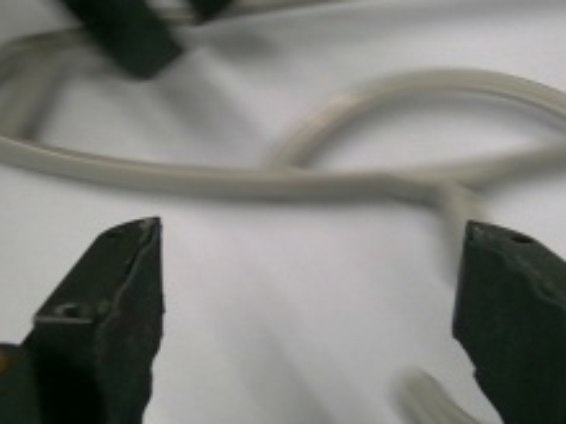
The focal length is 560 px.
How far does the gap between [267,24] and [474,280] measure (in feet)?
0.606

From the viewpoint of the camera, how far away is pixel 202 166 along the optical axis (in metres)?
0.203

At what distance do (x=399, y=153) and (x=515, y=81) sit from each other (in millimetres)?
58

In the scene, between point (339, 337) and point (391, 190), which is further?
point (391, 190)

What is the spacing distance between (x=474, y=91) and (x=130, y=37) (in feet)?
0.428

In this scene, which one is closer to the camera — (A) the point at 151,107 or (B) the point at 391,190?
(B) the point at 391,190

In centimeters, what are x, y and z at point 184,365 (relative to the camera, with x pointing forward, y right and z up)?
(16.1, -2.9, -4.5)

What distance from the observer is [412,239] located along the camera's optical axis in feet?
0.597

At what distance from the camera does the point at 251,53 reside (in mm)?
238

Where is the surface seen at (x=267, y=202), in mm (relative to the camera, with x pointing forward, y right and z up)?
(193, -6, 3)

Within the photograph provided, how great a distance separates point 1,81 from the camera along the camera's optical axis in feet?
0.771

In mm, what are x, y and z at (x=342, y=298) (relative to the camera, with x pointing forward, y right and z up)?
(171, 18, -26)

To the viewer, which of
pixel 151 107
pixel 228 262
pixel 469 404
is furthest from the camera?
pixel 151 107

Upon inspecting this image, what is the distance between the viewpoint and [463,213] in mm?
180

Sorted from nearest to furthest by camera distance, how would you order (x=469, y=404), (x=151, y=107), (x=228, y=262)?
1. (x=469, y=404)
2. (x=228, y=262)
3. (x=151, y=107)

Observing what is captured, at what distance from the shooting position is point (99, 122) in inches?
8.60

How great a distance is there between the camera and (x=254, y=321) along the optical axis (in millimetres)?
168

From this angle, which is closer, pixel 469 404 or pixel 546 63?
pixel 469 404

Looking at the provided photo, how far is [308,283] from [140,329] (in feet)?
0.327

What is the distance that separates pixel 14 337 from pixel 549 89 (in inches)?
8.11

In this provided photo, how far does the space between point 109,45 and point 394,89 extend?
11.0cm

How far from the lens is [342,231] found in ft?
0.606

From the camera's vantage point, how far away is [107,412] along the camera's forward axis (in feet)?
0.217
